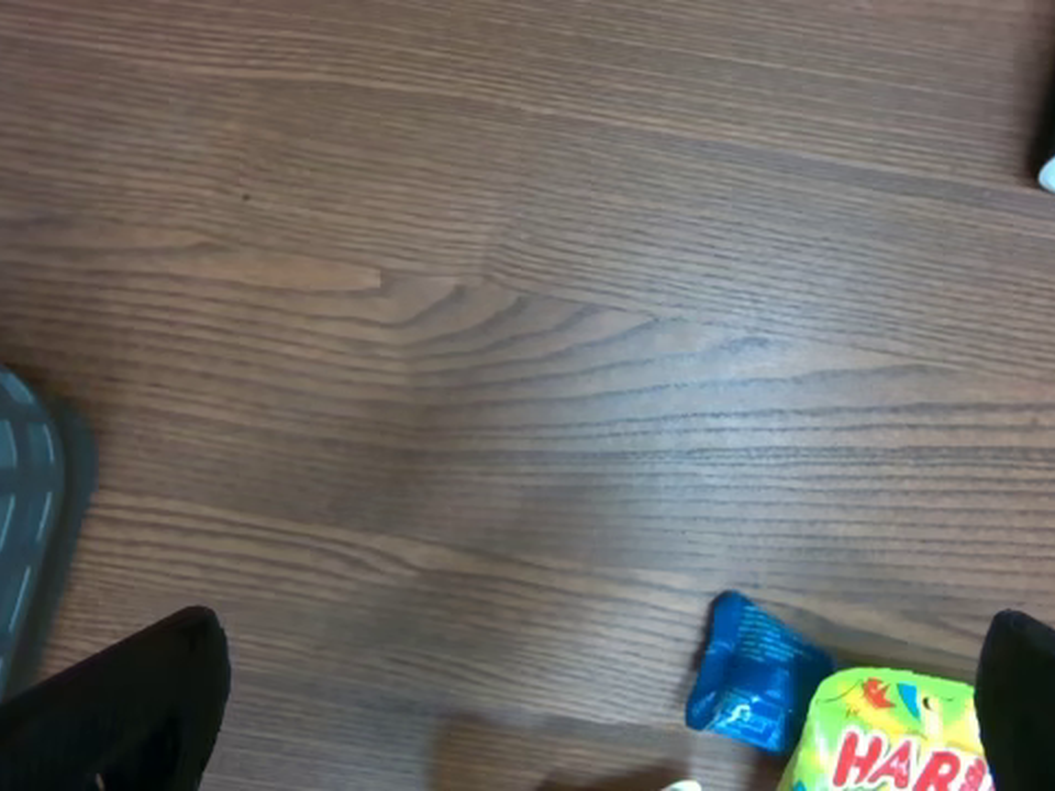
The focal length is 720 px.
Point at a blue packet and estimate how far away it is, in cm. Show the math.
Location: (763, 669)
Edge pixels: (743, 739), (777, 623)
Span in the image = sqrt((777 - 743)**2 + (739 - 623)**2) = 121 px
True span ~ 5.1 cm
Distance = focal length * true span / span in the image = 720 * 5.1 / 121 = 30.3 cm
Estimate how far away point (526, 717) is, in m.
0.331
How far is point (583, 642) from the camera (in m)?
0.334
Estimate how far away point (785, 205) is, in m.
0.350
